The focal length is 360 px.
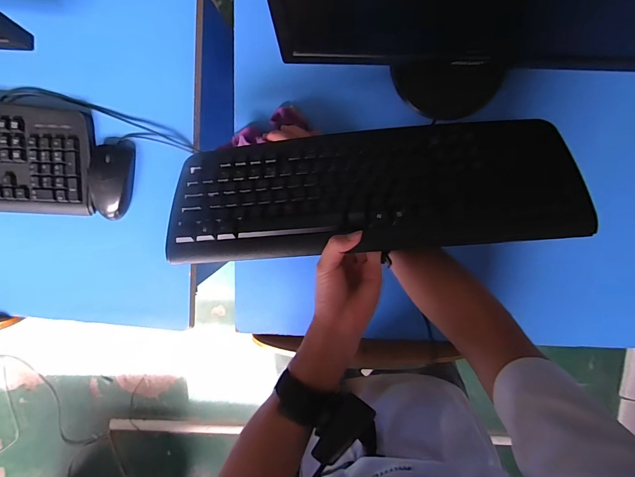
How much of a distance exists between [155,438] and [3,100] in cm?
149.7

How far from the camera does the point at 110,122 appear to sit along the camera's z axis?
555mm

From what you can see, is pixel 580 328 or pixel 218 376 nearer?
pixel 580 328

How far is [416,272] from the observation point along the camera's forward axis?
0.422 m

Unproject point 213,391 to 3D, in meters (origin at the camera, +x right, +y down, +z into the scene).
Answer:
(-0.430, 0.637, 1.511)

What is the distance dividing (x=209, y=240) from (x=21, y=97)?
425 millimetres

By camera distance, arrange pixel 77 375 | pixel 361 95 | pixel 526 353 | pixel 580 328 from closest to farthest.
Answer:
1. pixel 526 353
2. pixel 361 95
3. pixel 580 328
4. pixel 77 375

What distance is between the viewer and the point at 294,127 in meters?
0.530

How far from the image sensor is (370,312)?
382 millimetres

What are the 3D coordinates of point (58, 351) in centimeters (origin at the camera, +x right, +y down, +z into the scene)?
(-108.3, 47.3, 152.1)

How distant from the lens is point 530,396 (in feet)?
0.948

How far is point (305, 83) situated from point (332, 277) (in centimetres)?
33.6

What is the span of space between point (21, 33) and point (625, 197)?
1036mm

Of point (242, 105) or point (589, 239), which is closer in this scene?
point (242, 105)

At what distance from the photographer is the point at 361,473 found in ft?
1.186

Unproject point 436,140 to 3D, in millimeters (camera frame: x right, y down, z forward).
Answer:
(141, -116, 429)

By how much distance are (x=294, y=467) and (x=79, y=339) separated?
1.535 m

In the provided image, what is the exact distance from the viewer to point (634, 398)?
1481mm

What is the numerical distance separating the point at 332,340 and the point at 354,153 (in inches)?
8.48

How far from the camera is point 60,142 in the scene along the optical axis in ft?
1.785

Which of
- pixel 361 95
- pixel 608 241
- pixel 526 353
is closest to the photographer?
pixel 526 353

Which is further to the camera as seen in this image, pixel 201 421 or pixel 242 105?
pixel 201 421

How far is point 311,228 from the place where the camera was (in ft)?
1.286
